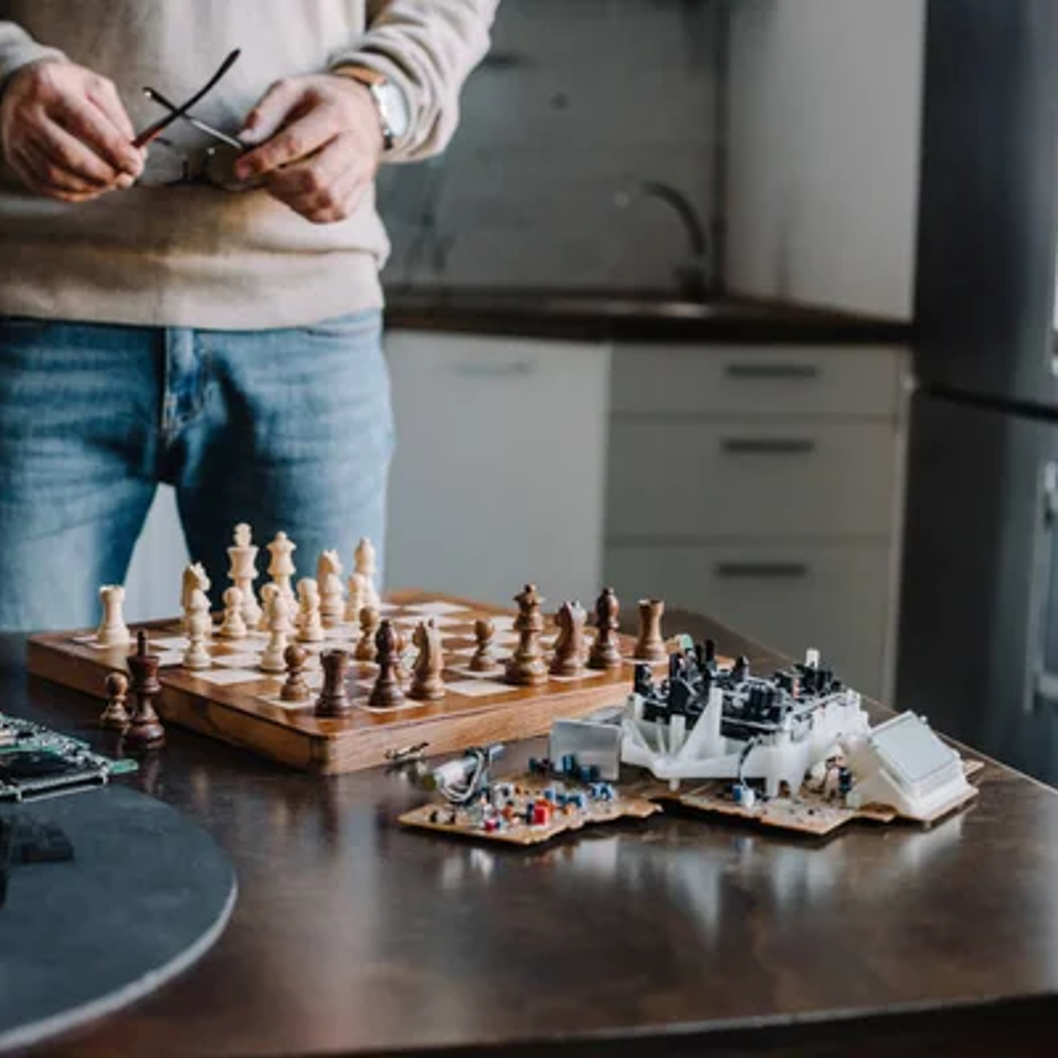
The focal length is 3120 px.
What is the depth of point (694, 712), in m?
1.930
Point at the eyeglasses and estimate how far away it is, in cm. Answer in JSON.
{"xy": [212, 154], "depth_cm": 257.0}
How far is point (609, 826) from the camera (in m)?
1.858
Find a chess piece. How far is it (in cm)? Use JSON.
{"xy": [144, 696], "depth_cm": 205.3}
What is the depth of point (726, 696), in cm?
195.2
